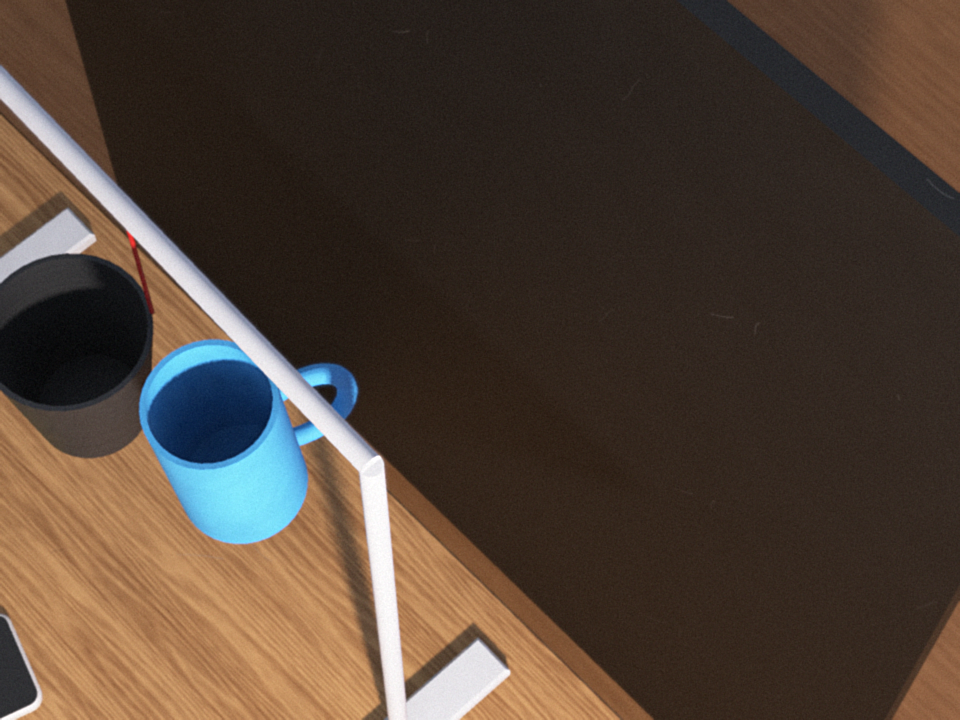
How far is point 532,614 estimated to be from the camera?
2.349 meters

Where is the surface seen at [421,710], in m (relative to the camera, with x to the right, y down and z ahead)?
(-0.037, 0.220, 1.457)

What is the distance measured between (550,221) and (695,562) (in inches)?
15.15

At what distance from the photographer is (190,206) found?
7.683 ft

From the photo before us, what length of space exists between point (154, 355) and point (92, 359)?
10.87 inches

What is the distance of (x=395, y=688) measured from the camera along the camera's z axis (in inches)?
52.80

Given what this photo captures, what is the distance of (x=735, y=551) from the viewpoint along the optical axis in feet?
5.905

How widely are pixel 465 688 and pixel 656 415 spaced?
347 millimetres

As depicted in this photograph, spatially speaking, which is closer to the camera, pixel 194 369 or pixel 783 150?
pixel 194 369

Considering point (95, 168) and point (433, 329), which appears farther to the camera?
point (433, 329)

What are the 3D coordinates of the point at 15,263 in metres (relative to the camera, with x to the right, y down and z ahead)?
(-0.318, -0.066, 1.591)

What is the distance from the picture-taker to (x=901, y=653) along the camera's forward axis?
1677 mm

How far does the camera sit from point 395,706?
137.3cm

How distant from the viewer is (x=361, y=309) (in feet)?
6.983

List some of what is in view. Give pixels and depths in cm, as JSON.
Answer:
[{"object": "cup", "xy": [76, 351], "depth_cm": 129.4}]

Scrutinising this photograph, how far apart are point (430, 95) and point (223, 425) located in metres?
0.526

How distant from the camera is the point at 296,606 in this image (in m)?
1.499

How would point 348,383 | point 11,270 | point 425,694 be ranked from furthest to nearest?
point 11,270
point 425,694
point 348,383
